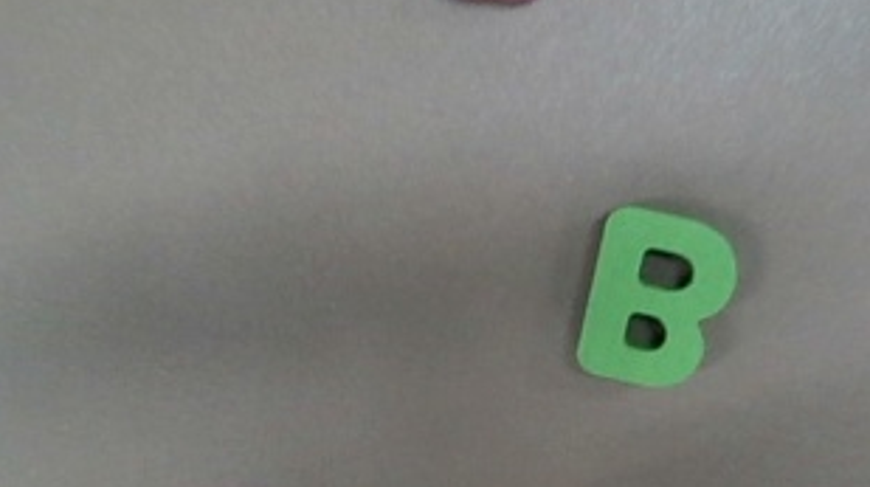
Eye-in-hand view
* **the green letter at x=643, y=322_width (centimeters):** 2
